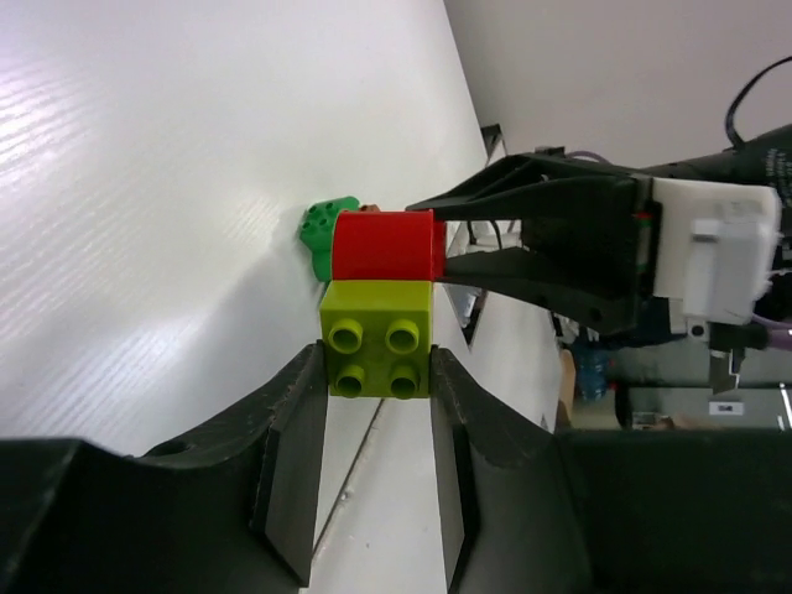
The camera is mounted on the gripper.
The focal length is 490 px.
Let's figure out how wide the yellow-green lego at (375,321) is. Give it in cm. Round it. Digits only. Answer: 3
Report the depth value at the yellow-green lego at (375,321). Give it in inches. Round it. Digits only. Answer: 5
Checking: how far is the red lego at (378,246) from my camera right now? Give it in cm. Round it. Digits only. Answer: 16
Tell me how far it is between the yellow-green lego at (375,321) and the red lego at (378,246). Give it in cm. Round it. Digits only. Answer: 3
